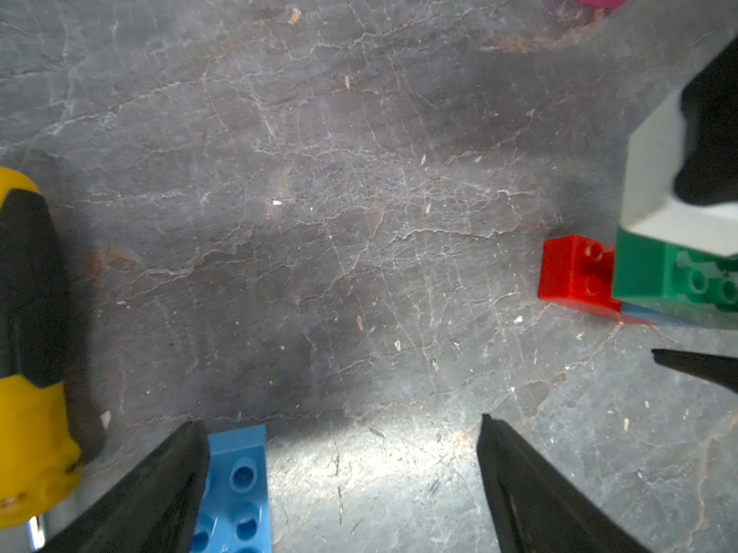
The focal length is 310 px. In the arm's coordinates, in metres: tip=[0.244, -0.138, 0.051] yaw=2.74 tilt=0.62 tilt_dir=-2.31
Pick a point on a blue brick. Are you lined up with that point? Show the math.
Blue brick: at (233, 526)
Where the gripper would land if lowered vertically: (314, 400)
Gap right in the image ≈ -0.033 m
Gap up in the image ≈ -0.033 m
Image right, in the arm's axes = (cos(yaw), sin(yaw)) = (cos(2.74), sin(2.74)) = (-0.920, 0.391)
Image up, in the arm's axes = (-sin(yaw), cos(yaw)) = (-0.391, -0.920)
Move = gap right × image right + gap up × image up = -0.033 × (-0.920, 0.391) + (-0.033) × (-0.391, -0.920) = (0.043, 0.017) m
New position = tip + move = (0.244, -0.138) + (0.043, 0.017) = (0.287, -0.121) m
Distance to move = √(0.043² + 0.017²) = 0.046 m
Lined up (within 0.02 m)? 0.046 ≥ 0.02, so no
